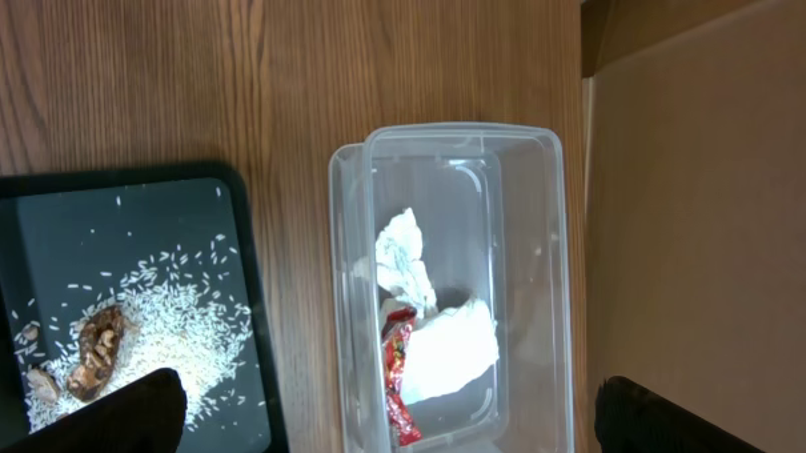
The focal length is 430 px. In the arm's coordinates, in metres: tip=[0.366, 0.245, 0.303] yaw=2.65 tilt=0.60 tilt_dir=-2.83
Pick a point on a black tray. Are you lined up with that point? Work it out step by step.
Black tray: pixel (35, 233)
Going straight down, the gripper lands at: (239, 267)
Error right in the image ≈ -0.143 m
Error up in the image ≈ 0.029 m
Image right, in the arm's axes = (cos(yaw), sin(yaw)) = (cos(2.65), sin(2.65)) = (-0.882, 0.472)
Image up, in the arm's axes = (-sin(yaw), cos(yaw)) = (-0.472, -0.882)
Move = error right × image right + error up × image up = -0.143 × (-0.882, 0.472) + 0.029 × (-0.472, -0.882) = (0.112, -0.093) m
Target = tip + move = (0.366, 0.245) + (0.112, -0.093) = (0.478, 0.152) m
Distance to move = √(0.112² + (-0.093)²) = 0.146 m
Lined up (within 0.02 m)? 0.146 ≥ 0.02, so no
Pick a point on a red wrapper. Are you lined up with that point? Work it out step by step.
Red wrapper: pixel (401, 319)
Going straight down, the gripper lands at: (239, 267)
Error right in the image ≈ 0.129 m
Error up in the image ≈ -0.043 m
Image right, in the arm's axes = (cos(yaw), sin(yaw)) = (cos(2.65), sin(2.65)) = (-0.882, 0.472)
Image up, in the arm's axes = (-sin(yaw), cos(yaw)) = (-0.472, -0.882)
Move = error right × image right + error up × image up = 0.129 × (-0.882, 0.472) + (-0.043) × (-0.472, -0.882) = (-0.093, 0.099) m
Target = tip + move = (0.366, 0.245) + (-0.093, 0.099) = (0.273, 0.344) m
Distance to move = √((-0.093)² + 0.099²) = 0.136 m
Lined up (within 0.02 m)? 0.136 ≥ 0.02, so no
